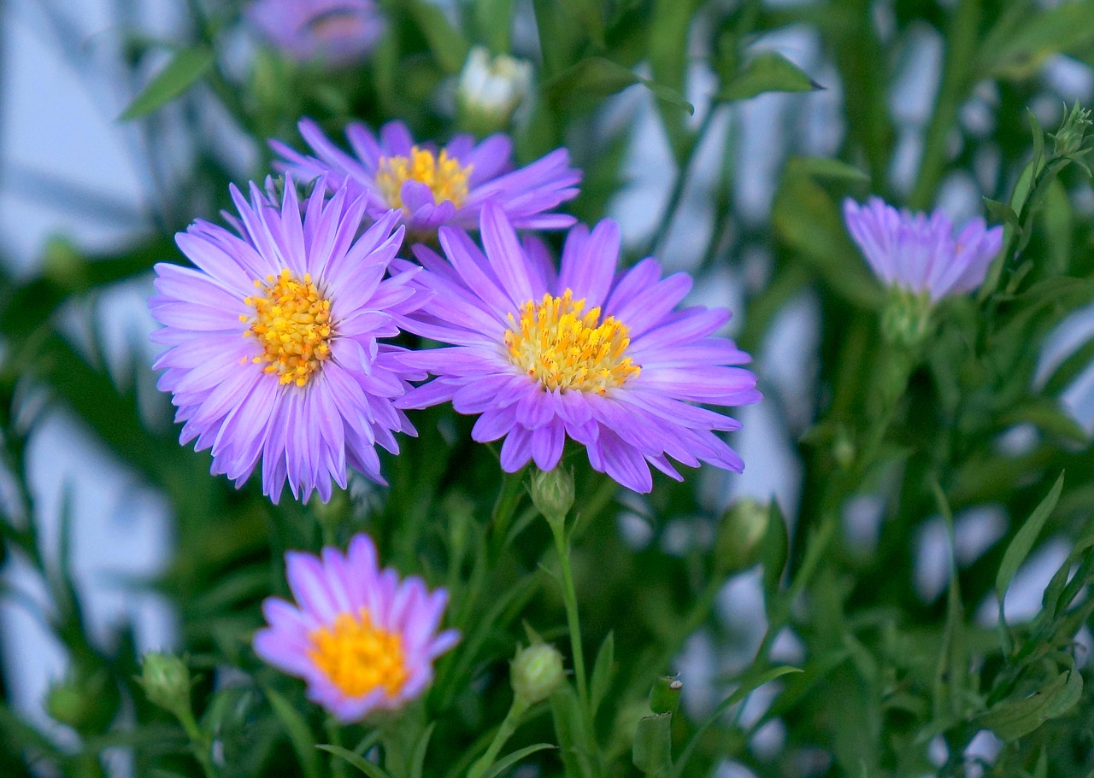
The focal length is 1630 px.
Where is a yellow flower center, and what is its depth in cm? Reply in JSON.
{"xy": [570, 345], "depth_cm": 13.9}
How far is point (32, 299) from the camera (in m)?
0.189
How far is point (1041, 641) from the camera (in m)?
0.132
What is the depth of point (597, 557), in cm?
17.8
